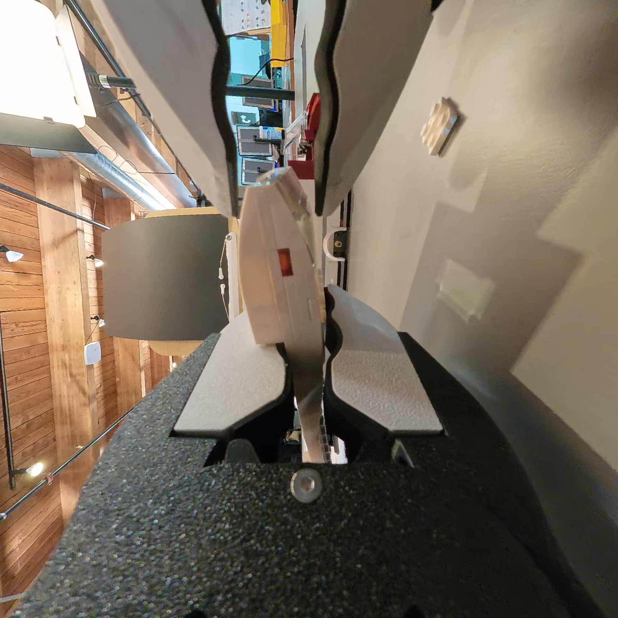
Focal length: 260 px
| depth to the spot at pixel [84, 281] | 306.3 cm |
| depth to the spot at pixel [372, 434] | 6.5 cm |
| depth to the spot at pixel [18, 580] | 252.0 cm |
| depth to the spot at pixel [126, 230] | 63.7 cm |
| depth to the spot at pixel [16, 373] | 260.3 cm |
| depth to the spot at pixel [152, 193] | 427.2 cm |
